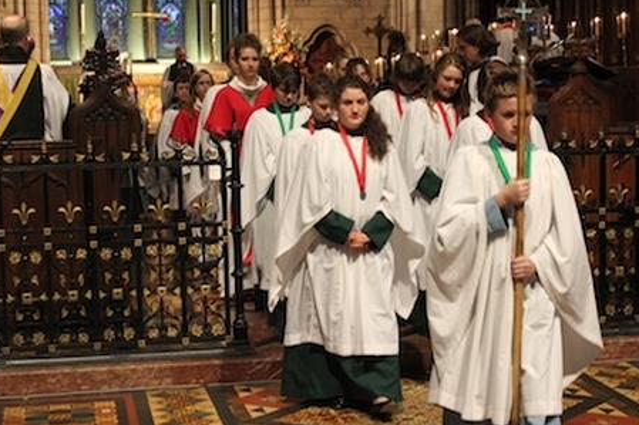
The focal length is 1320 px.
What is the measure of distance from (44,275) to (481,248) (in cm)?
393

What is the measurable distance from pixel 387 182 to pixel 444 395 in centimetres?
177

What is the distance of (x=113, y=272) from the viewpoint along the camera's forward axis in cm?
787

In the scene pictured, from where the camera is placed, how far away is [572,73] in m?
9.20

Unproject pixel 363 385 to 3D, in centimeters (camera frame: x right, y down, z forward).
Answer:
(22, 87, 663)

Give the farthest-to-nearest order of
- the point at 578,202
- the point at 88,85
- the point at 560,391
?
the point at 88,85 > the point at 578,202 > the point at 560,391

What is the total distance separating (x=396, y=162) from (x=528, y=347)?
191cm

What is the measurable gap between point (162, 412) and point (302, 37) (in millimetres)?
19171

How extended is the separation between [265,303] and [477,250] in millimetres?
4308

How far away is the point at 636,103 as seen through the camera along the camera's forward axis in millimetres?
11971

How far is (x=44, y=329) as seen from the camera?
774 cm

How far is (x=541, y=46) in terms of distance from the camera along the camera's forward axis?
11.7 m

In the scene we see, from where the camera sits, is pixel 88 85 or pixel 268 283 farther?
pixel 88 85

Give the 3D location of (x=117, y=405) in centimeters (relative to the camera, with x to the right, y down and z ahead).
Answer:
(-108, 103, 705)

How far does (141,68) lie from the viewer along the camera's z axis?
30.6 m

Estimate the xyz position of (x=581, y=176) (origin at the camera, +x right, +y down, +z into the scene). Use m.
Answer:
(1.82, -0.25, 9.11)

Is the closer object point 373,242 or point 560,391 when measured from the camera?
point 560,391

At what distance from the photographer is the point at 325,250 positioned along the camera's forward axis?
265 inches

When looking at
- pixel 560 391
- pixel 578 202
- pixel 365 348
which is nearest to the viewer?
pixel 560 391

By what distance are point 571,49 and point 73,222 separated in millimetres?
3761

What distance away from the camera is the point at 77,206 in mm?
8478

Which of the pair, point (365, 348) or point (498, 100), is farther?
point (365, 348)

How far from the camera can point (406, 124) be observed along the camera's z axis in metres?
8.10
